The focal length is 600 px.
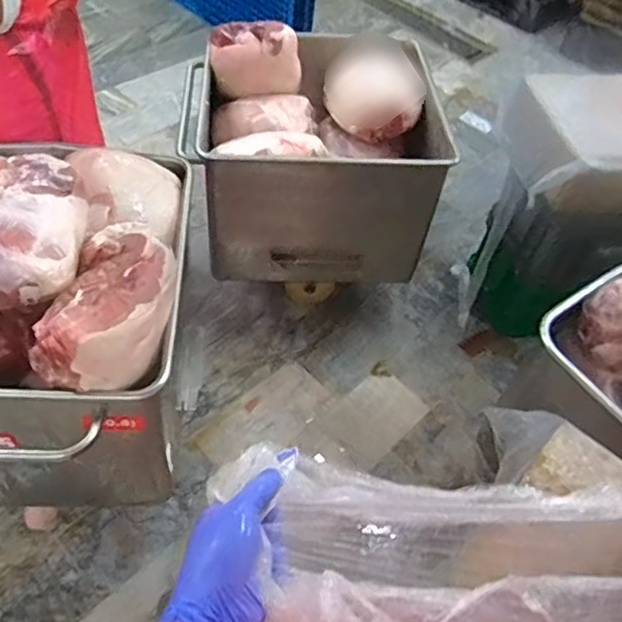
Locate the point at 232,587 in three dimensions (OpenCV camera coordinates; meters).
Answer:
(-0.061, 0.209, 0.468)

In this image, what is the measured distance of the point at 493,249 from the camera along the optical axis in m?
1.953

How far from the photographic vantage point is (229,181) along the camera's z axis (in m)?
1.581

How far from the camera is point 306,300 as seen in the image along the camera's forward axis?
2.035 metres

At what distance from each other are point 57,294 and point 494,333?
146.0cm

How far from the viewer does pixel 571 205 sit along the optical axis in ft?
5.686

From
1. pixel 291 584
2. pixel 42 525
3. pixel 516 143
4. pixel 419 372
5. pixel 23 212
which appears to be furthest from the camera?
pixel 419 372

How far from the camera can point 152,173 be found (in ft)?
4.383

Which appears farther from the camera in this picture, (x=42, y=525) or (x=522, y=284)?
(x=522, y=284)

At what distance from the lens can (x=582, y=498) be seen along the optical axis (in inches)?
26.71

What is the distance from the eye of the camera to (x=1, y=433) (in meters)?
1.090

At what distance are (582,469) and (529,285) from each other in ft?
3.673

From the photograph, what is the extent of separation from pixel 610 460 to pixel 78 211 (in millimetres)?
988

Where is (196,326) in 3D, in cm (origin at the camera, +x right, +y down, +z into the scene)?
(-30.8, 3.5, 158.3)

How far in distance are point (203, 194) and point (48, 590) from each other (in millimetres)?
1047

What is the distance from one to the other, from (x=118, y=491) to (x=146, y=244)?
1.828 ft

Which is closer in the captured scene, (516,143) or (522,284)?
(516,143)

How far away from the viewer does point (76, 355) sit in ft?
3.060

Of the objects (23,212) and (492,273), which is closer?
(23,212)

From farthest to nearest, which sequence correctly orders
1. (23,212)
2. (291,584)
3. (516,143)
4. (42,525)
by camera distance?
(516,143)
(42,525)
(23,212)
(291,584)

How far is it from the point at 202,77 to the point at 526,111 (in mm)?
949

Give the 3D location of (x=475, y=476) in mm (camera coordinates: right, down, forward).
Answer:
(465, 463, 1755)

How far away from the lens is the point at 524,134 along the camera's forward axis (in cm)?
171.0
